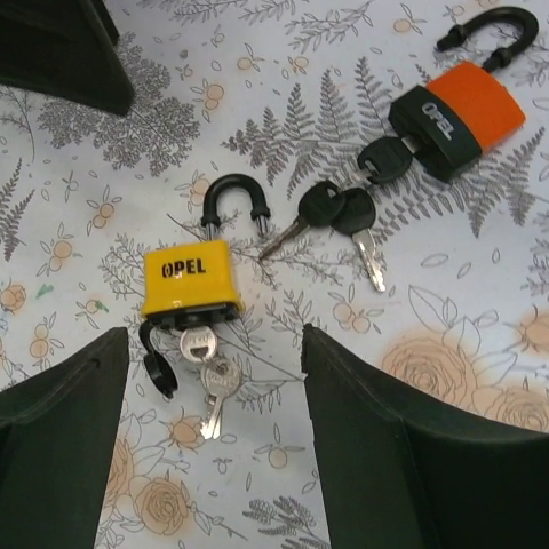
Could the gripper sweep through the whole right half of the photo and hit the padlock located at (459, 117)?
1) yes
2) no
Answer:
1
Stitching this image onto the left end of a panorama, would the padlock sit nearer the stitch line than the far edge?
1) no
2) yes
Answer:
2
